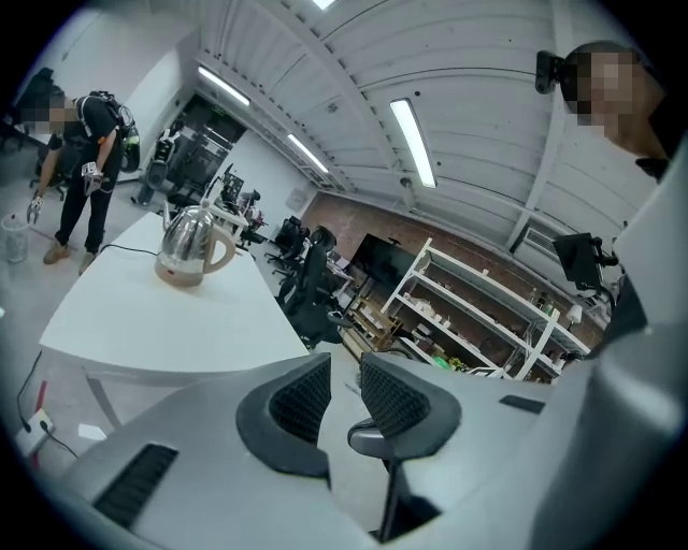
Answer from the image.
Input: Which sits closer to the camera, pixel <406, 228> or pixel <303, 185>, in this frame?
Output: The nearer one is pixel <406, 228>.
Input: Distance from camera to pixel <479, 217> minus distance to pixel <386, 132>: what is it?
Output: Approximately 1.2 ft.
Input: In the actual world, pixel <428, 332> is how far from pixel <301, 248>?
Output: Estimated: 9.3 ft.
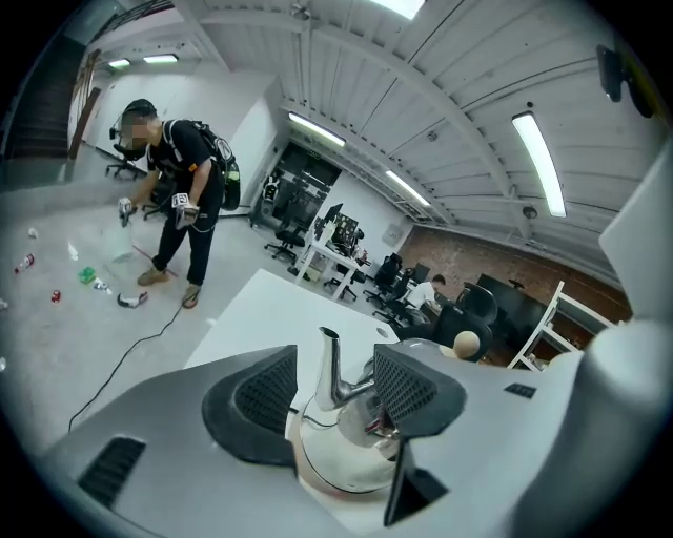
Input: Which sits closer to the camera, pixel <384, 210> or pixel <440, 186>, in this frame?
Output: The nearer one is pixel <440, 186>.
Input: Distance from camera to pixel <450, 283> minus distance to pixel <245, 150>: what is it?
Output: Approximately 2.7 ft.
Input: In the actual world, pixel <345, 198> is how far from pixel <440, 186>?
Output: Estimated: 8.8 ft.
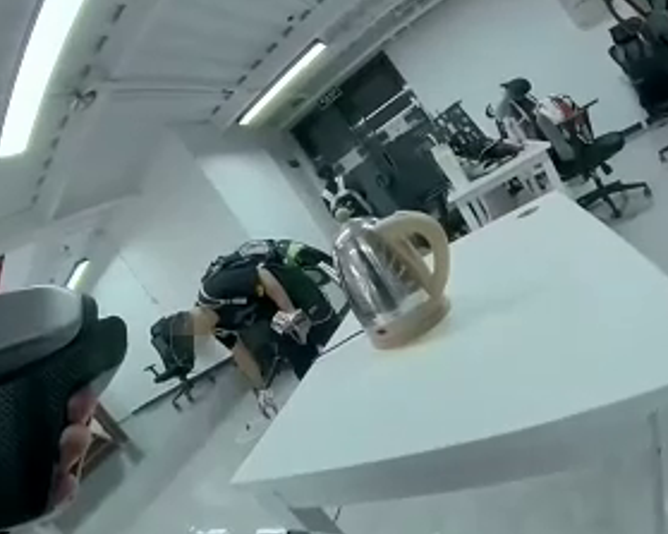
Input: Which sits closer to the camera, pixel <84, 173> or the kettle seen at <396, 278>, in this frame?
Output: The nearer one is the kettle seen at <396, 278>.
Input: Distance from camera to pixel <468, 187> minus distance to pixel <29, 317>: what is it?
Output: Approximately 6.4 ft.
Input: In the actual world, the kettle seen at <396, 278> is how far from pixel <233, 525>?
Output: Estimated: 6.0 ft.
